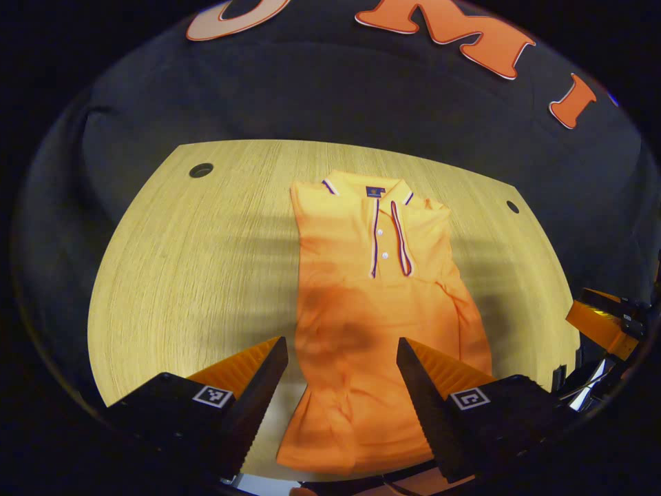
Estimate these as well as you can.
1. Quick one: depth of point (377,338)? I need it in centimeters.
26.2 cm.
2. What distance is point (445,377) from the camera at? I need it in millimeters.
84 mm.
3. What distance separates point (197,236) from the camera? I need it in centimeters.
32.2 cm.
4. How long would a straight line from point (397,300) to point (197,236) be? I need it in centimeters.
33.7 cm.
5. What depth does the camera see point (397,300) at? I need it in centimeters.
29.7 cm.
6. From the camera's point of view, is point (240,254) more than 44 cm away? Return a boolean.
False
